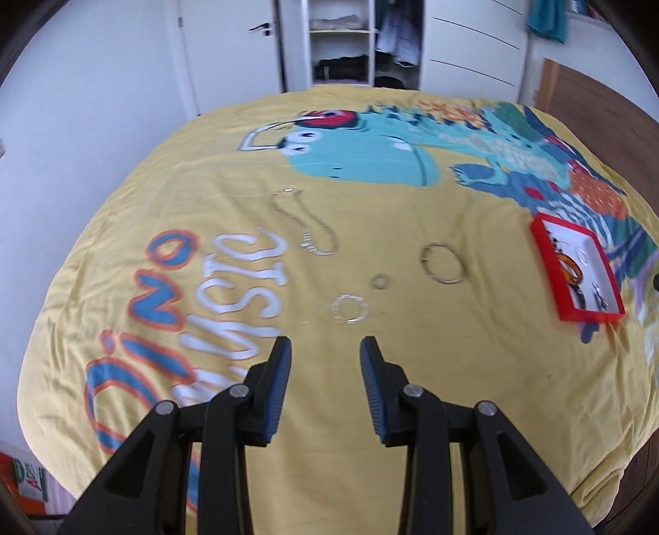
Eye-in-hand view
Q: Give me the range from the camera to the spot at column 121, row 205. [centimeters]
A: Roughly 46.9 cm
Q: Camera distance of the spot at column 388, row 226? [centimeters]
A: Roughly 36.5 cm
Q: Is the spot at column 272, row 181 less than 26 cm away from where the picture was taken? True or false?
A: False
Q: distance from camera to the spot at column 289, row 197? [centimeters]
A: Roughly 41.2 cm
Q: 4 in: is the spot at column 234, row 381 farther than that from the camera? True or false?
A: True
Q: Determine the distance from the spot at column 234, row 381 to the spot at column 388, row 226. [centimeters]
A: Roughly 29.3 cm
